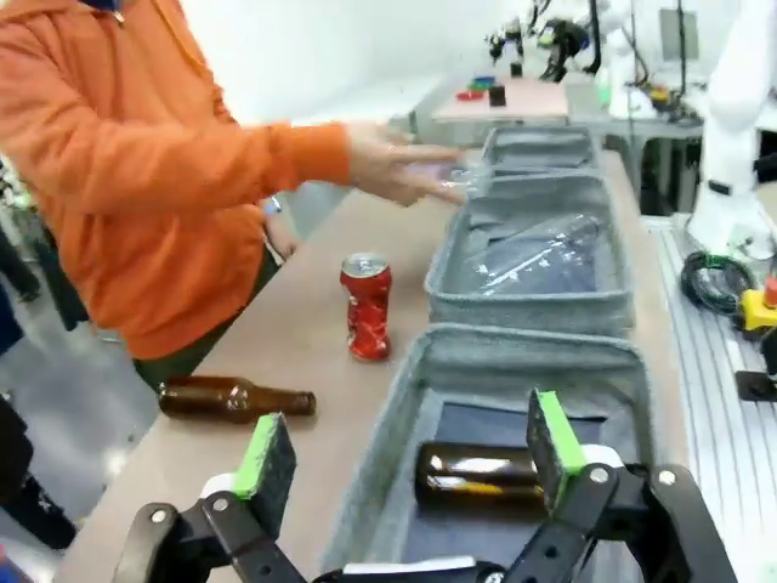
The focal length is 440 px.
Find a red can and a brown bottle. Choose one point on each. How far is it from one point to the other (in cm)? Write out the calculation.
Red can: at (366, 273), depth ≈ 45.2 cm
Brown bottle: at (233, 400), depth ≈ 44.7 cm
Offset across the image ≈ 19.7 cm
Depth offset = 45.2 - 44.7 = 0.5 cm
Total distance = √(offset across the image² + depth offset²) = √(19.7² + 0.5²) = 19.7 cm
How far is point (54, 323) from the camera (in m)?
2.518
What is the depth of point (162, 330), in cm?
66.1
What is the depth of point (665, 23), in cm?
177.4
